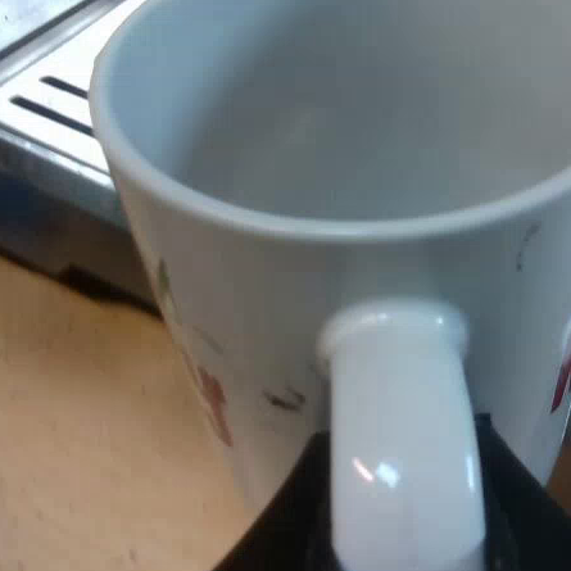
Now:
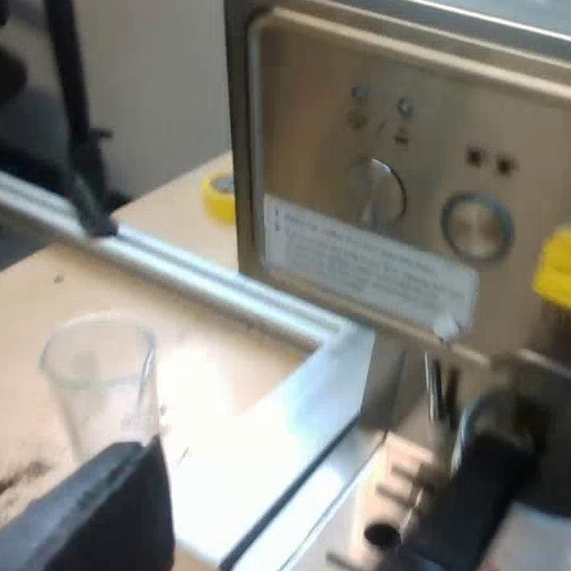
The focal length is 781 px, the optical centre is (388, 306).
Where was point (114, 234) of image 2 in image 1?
out of view
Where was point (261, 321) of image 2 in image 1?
out of view
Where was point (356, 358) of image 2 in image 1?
out of view
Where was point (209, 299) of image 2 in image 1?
out of view
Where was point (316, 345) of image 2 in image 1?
out of view
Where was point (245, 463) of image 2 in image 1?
[23, 33]
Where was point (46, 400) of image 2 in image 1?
out of view
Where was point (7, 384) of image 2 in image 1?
out of view
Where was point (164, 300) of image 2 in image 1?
out of view
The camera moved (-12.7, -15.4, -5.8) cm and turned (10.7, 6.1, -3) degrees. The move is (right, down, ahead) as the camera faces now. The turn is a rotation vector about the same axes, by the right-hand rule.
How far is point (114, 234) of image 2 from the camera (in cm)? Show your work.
Match in image 1: out of view, so can't triangulate
Estimated depth ≈ 64.9 cm
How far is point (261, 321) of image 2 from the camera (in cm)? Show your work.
Match in image 1: out of view, so can't triangulate
Estimated depth ≈ 57.7 cm
